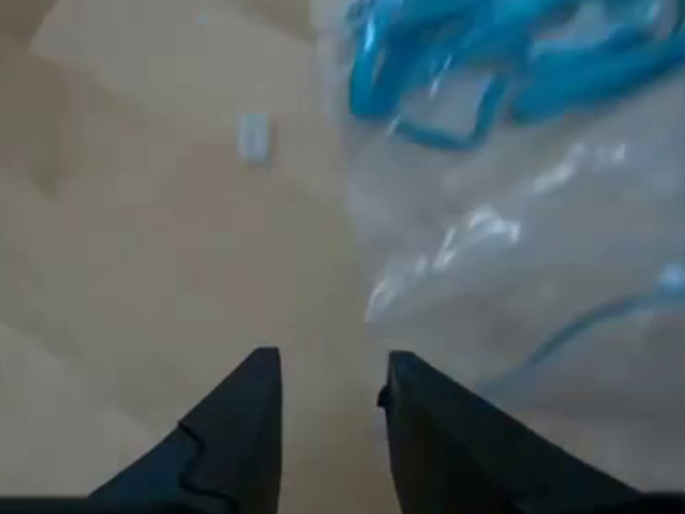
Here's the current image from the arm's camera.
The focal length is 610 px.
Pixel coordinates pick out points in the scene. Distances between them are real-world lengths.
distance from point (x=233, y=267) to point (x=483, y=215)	7.2 cm
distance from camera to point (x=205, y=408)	7.8 cm
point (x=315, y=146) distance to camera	18.3 cm
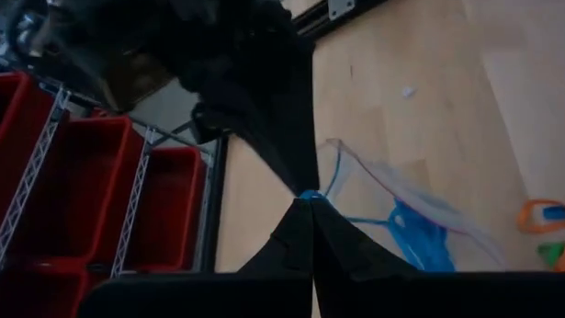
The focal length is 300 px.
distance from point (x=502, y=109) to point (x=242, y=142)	44.3 cm
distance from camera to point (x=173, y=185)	148.6 cm
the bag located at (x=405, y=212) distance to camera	35.5 cm
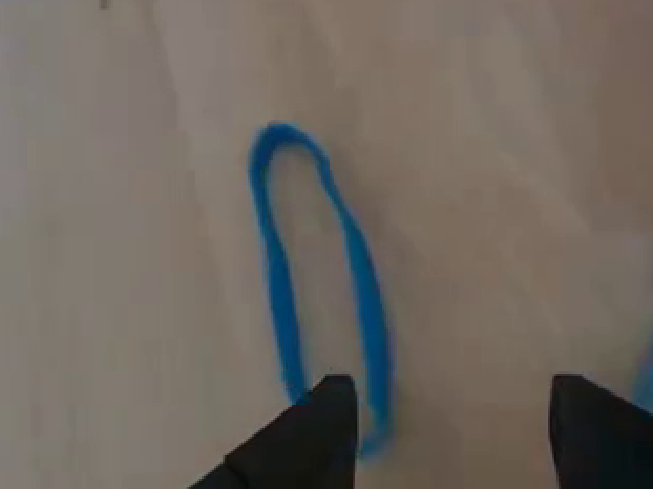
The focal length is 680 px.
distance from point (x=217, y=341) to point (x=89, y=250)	4.8 cm
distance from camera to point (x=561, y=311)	13.8 cm
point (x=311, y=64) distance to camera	17.8 cm
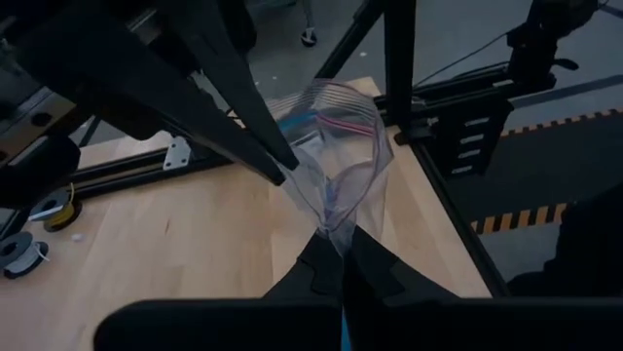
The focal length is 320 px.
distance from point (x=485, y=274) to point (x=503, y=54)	222.9 cm
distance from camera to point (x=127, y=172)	62.0 cm
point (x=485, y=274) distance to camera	36.9 cm
